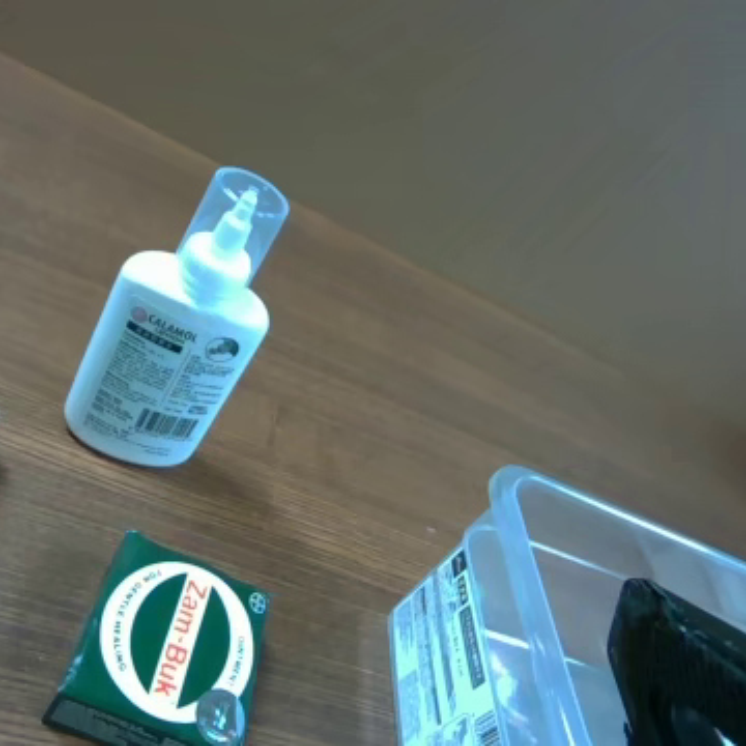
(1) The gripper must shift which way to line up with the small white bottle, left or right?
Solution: left
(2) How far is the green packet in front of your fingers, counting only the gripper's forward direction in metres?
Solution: 0.098
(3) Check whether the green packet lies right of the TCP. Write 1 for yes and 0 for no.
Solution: 0
